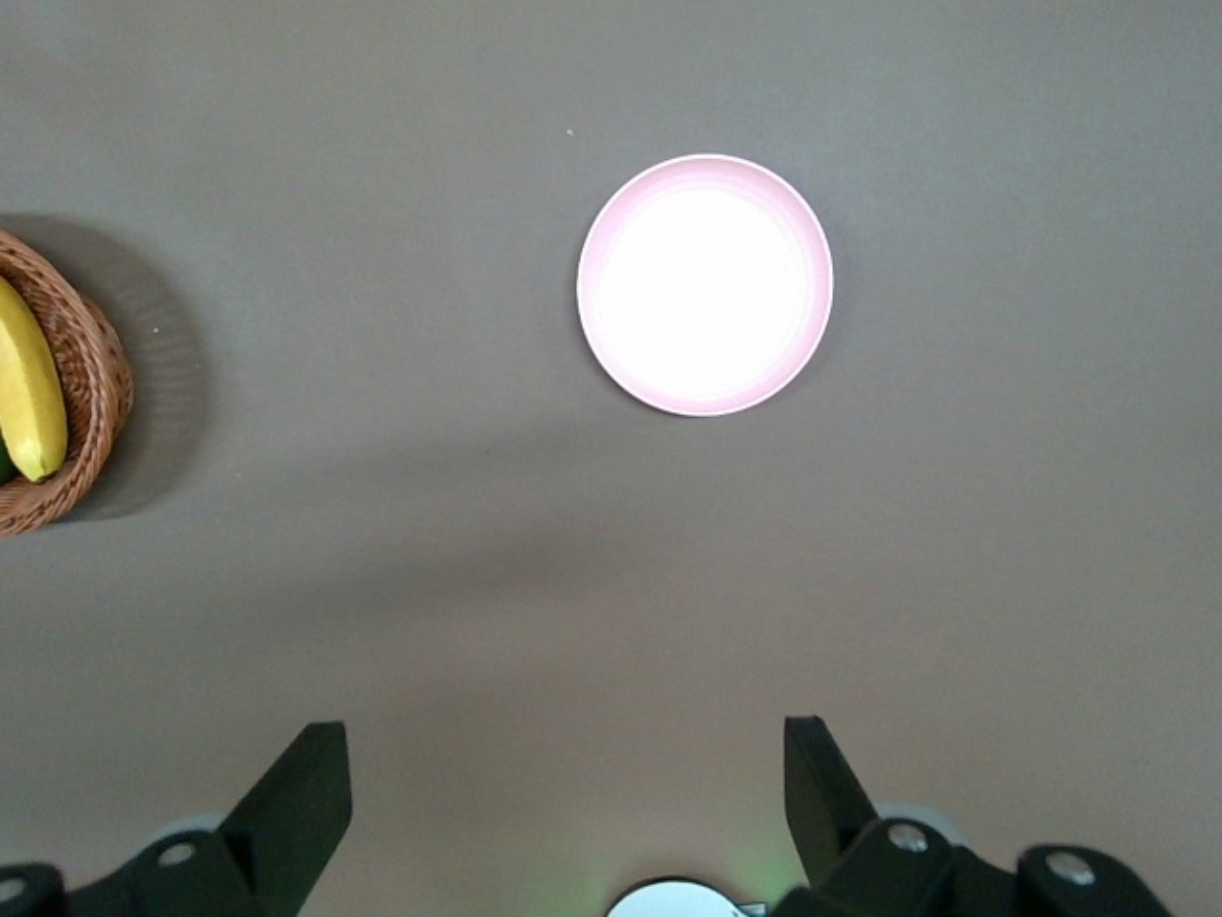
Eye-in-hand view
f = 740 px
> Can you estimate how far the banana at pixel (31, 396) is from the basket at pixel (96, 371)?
5.8 centimetres
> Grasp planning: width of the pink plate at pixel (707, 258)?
19.8 centimetres
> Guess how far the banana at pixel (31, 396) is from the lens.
55.6 centimetres
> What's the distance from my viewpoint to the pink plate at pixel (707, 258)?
57.9 centimetres
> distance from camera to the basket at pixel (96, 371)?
54.9 centimetres
